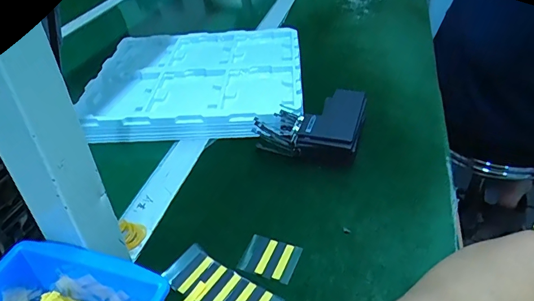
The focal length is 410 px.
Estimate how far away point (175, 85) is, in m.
0.619
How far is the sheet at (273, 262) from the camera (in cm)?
38.6
